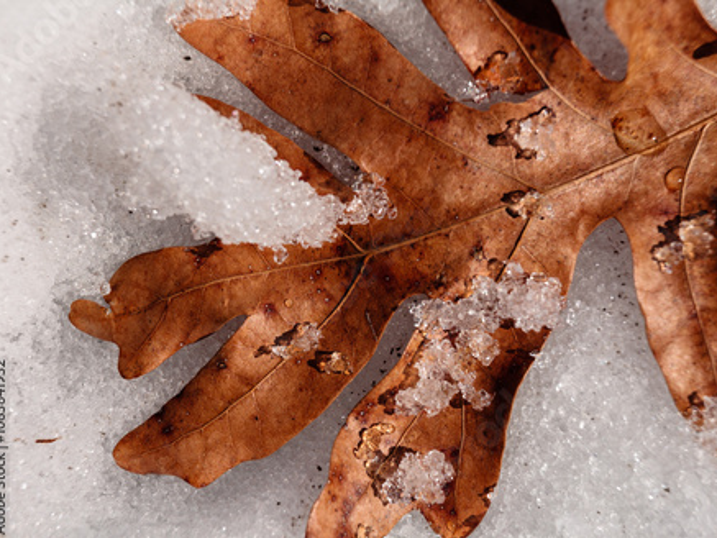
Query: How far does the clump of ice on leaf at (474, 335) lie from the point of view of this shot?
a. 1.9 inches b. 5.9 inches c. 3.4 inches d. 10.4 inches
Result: c
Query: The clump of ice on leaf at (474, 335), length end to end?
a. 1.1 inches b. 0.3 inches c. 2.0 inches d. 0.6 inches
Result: a
